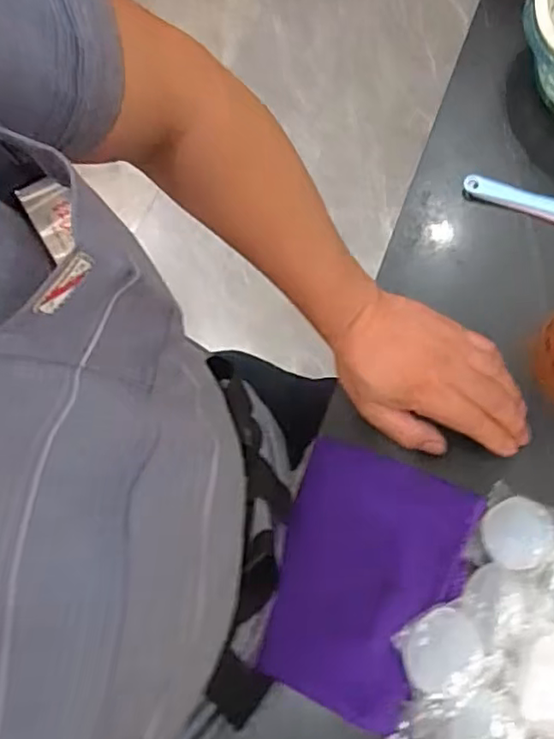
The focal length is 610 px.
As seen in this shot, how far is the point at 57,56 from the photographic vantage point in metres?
0.268

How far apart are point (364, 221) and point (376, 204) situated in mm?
63

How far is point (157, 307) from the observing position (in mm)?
301

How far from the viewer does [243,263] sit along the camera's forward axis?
1.537m

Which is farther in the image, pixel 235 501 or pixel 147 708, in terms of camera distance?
pixel 235 501

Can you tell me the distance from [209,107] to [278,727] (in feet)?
1.368

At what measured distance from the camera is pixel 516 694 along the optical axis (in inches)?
16.18

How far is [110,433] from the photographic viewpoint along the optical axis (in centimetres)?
29.3

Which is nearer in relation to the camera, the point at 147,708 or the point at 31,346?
the point at 31,346

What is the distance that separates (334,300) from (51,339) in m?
0.266

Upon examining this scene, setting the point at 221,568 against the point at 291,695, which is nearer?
the point at 221,568

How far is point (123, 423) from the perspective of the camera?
0.980ft

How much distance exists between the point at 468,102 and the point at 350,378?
0.347 m

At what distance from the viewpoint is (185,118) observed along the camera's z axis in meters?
0.355

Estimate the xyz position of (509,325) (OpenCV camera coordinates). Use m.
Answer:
(0.282, -0.054, 0.696)

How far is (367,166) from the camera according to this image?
5.368ft

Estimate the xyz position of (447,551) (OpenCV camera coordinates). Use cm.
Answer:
(13.5, 13.1, 48.2)

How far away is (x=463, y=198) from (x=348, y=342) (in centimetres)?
20.6

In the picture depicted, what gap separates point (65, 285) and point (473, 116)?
521mm

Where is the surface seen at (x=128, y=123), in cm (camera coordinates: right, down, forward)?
(-8.4, -14.7, 35.9)

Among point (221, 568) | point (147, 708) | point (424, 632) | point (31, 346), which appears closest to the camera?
point (31, 346)

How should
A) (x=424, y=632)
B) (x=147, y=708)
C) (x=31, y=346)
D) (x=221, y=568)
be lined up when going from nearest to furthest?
(x=31, y=346), (x=147, y=708), (x=221, y=568), (x=424, y=632)

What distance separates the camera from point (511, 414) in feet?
1.562
